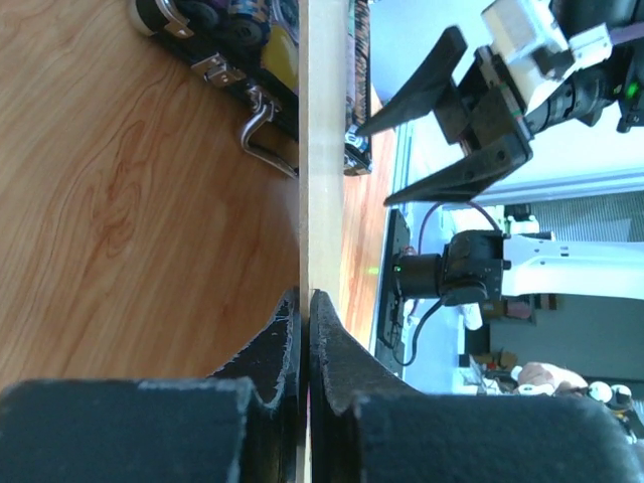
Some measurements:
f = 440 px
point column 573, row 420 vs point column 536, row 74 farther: point column 536, row 74
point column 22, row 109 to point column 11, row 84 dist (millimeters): 11
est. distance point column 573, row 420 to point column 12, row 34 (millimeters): 242
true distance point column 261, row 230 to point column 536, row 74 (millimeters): 222
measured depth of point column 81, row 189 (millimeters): 210
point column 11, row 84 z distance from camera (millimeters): 185
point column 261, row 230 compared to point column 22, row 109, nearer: point column 22, row 109
